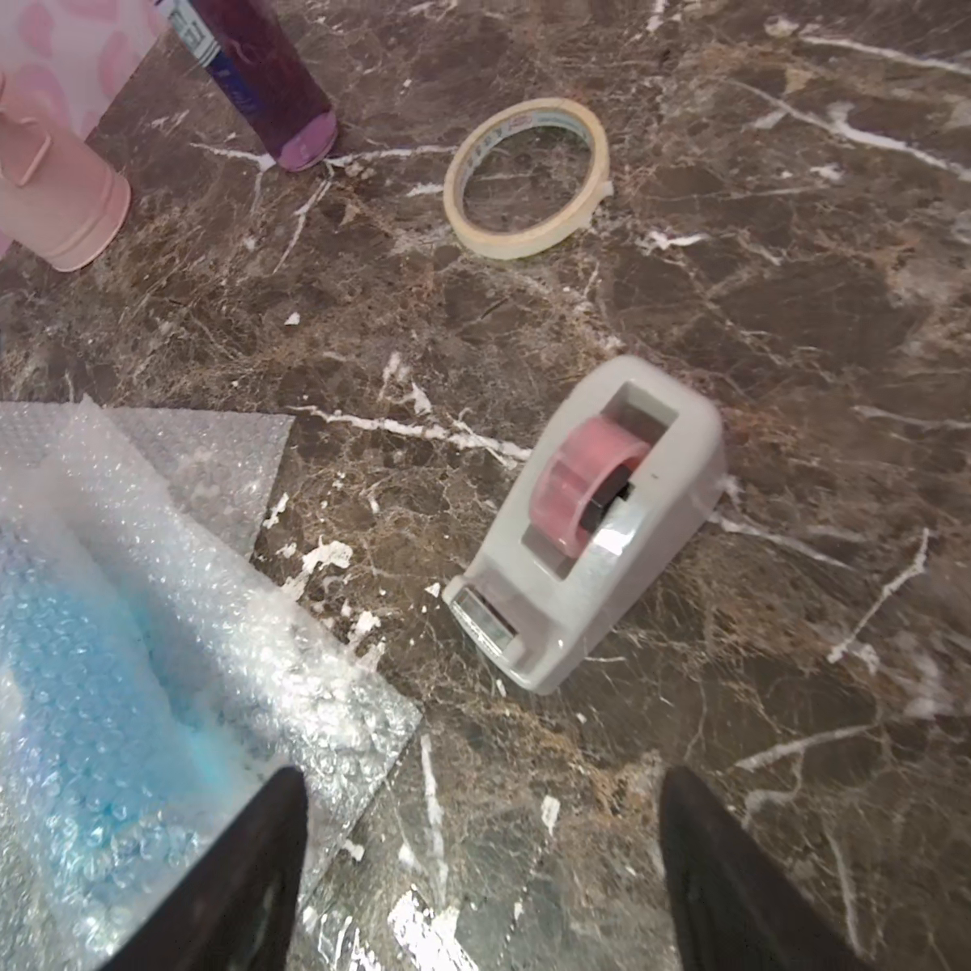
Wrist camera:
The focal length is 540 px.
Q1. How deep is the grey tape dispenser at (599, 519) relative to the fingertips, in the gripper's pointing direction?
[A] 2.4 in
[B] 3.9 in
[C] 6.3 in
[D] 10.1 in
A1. [B] 3.9 in

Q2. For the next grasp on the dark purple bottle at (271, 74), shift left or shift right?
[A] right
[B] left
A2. [B] left

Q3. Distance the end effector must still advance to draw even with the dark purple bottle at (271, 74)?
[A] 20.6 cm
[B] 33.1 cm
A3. [B] 33.1 cm

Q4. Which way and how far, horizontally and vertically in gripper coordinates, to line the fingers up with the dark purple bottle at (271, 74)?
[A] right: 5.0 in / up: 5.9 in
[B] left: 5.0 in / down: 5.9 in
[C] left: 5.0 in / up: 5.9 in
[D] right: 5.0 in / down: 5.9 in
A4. [C] left: 5.0 in / up: 5.9 in

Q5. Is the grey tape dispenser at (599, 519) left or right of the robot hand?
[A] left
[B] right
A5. [B] right

